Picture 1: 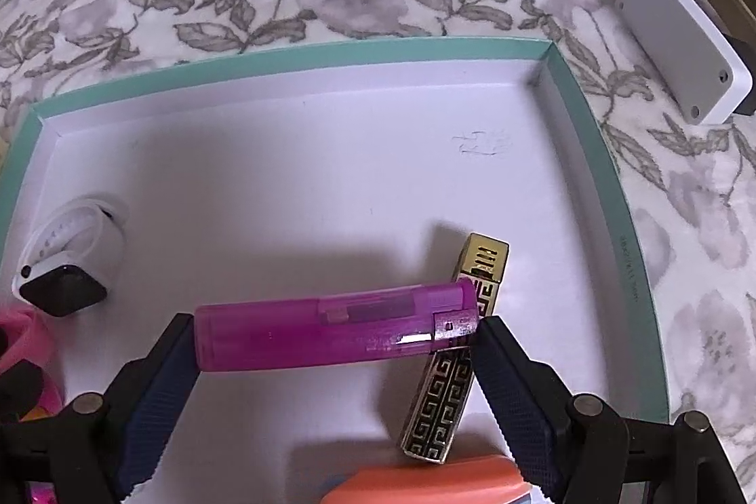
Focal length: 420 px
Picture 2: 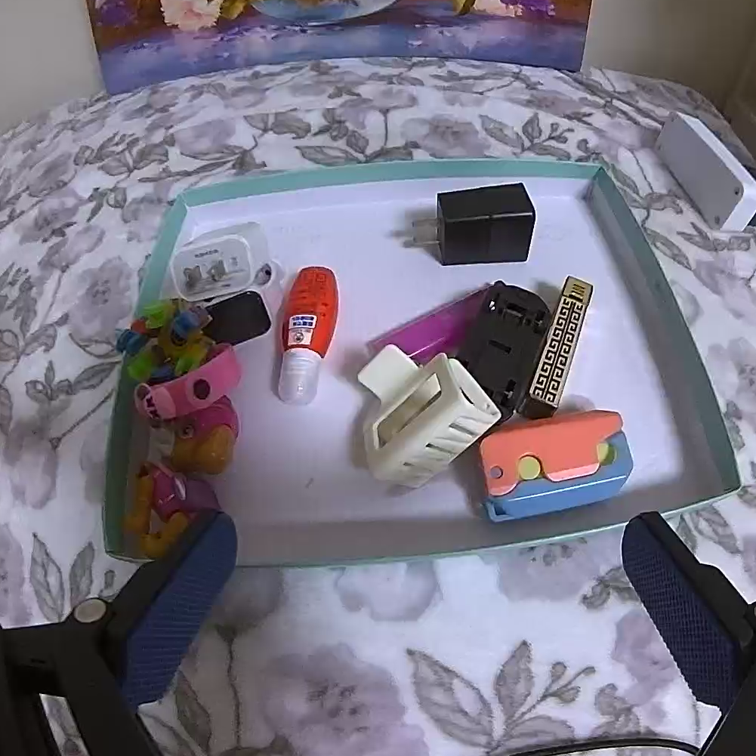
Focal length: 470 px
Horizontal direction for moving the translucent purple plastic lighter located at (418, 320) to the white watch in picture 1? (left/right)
left
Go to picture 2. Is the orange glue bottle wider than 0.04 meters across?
No
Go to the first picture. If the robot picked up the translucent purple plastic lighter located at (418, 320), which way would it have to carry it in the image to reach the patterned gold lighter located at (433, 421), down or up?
down
